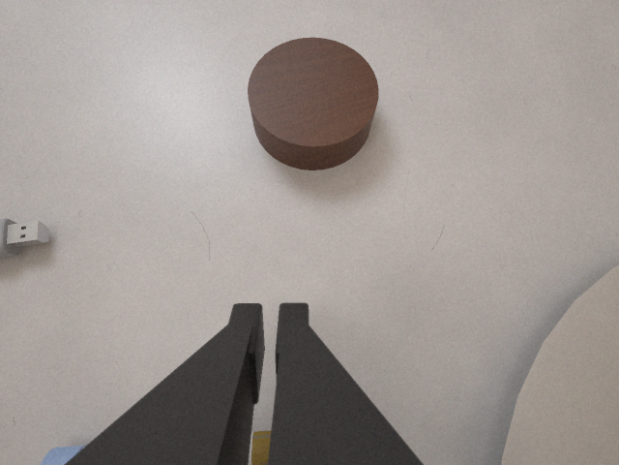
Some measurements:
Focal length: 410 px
**Question:** How far apart, point to point, are the surface at (454, 113) and the cylinder near (312, 103)?
**Answer:** 7 centimeters.

**Question:** please estimate depth for the cylinder near (312, 103)
**Answer:** 17 centimeters.

**Question:** am i right that the surface at (610, 344) is further from camera than the surface at (454, 113)
**Answer:** No.

**Question:** Check: the surface at (77, 393) nearer than 9 centimeters to camera?
**Answer:** No.

**Question:** Calculate the distance from the surface at (176, 142) to the surface at (77, 393).
**Answer:** 11 centimeters.

**Question:** what is distance of the surface at (277, 102) to the camera
**Answer:** 17 centimeters.

